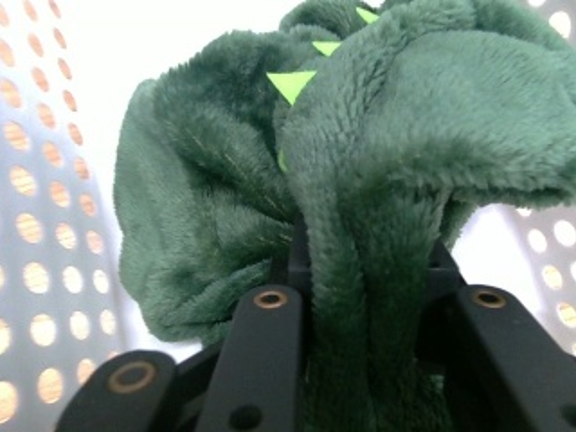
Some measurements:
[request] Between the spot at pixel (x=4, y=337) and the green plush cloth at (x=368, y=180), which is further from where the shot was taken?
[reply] The spot at pixel (x=4, y=337)
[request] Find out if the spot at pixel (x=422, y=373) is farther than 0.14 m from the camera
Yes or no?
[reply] No
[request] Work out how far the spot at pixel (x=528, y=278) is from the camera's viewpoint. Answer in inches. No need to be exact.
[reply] 6 in
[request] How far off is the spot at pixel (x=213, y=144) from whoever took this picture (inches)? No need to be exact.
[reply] 4 in
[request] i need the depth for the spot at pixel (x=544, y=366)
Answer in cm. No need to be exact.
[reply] 5 cm
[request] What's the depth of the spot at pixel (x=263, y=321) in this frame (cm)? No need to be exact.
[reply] 7 cm
